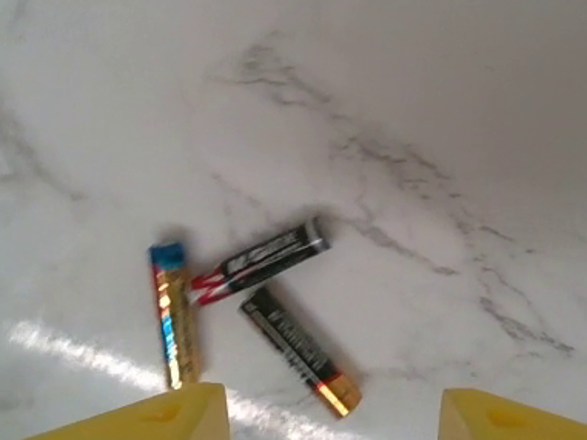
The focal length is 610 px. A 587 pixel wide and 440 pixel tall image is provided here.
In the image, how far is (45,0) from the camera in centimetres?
17.8

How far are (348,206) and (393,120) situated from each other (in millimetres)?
27

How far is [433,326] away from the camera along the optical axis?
0.17m

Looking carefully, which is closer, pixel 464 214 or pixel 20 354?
pixel 464 214

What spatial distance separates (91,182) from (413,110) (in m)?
0.10

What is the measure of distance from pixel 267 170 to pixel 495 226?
6.7cm

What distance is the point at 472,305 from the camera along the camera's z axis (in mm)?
172

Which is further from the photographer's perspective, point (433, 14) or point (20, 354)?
point (20, 354)

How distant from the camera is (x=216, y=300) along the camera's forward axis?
175 millimetres

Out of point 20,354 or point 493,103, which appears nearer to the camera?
point 493,103

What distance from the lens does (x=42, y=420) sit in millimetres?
196

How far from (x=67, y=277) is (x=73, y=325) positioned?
15mm

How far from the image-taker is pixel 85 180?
0.18 metres

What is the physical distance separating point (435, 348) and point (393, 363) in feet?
0.04

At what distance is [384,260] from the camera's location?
174mm

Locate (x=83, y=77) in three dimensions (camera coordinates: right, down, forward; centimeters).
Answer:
(-6.1, -4.2, 17.9)

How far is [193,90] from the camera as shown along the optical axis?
0.17m

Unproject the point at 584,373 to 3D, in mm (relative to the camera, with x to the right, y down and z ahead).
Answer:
(83, 44, 169)

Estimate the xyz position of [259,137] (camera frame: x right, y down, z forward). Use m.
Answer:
(-0.010, -0.024, 0.174)

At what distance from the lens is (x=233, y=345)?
0.18 m

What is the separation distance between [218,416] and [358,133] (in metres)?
0.10
